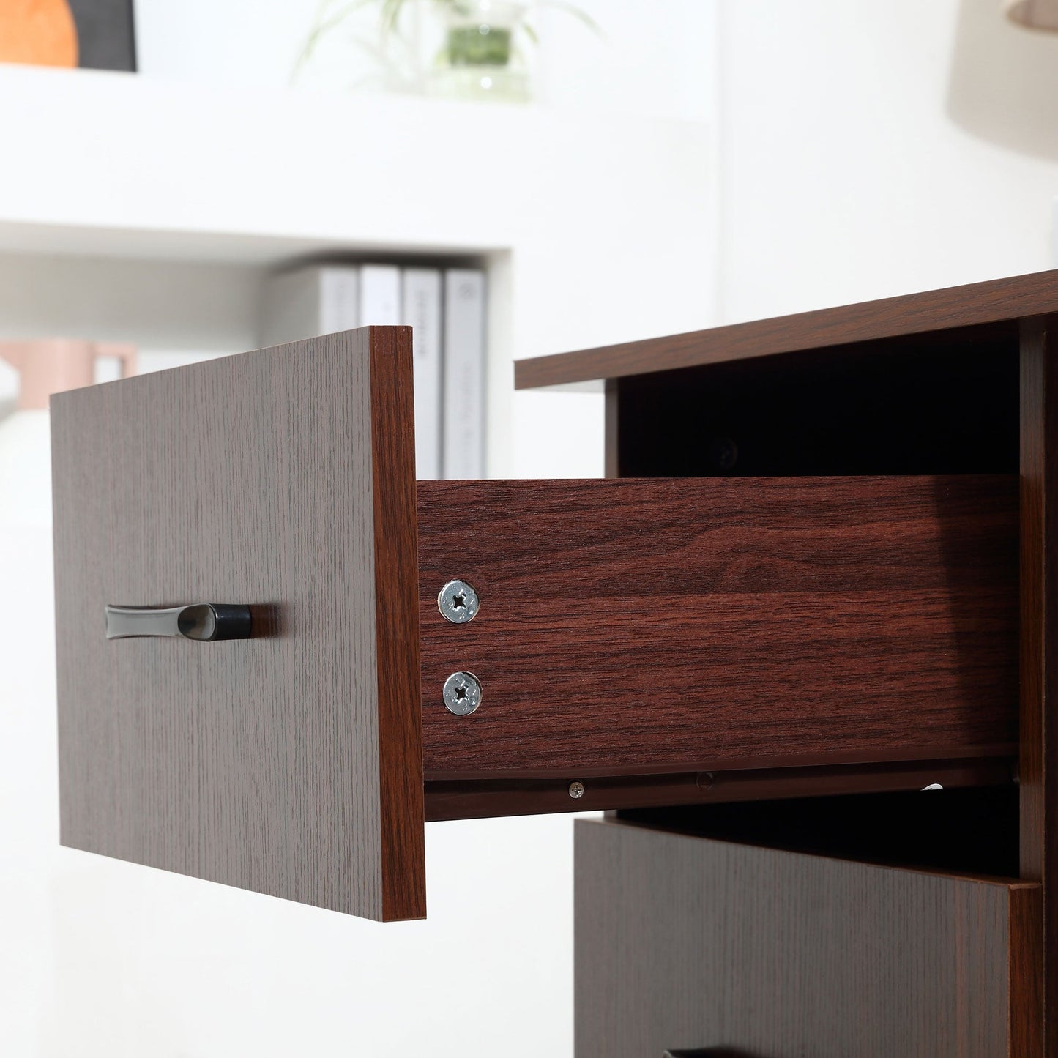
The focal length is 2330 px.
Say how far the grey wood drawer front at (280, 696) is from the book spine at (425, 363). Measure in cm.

99.3 centimeters.

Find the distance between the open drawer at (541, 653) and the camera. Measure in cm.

86.5 centimeters.

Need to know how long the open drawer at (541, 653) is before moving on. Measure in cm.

36.3 centimeters.

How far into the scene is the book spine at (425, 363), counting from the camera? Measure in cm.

182.9 centimeters.

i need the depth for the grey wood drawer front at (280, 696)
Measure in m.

0.855 meters.

